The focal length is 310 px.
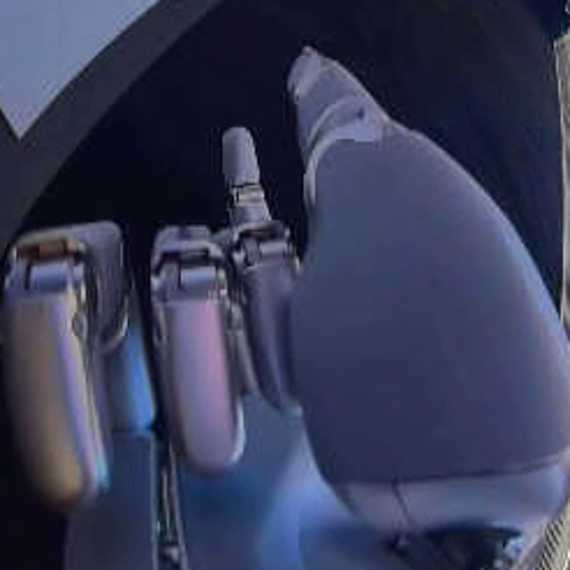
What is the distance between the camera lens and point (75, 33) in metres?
0.17

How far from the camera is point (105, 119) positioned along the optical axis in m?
0.30

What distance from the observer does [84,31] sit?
0.18m

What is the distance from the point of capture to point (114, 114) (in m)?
0.30
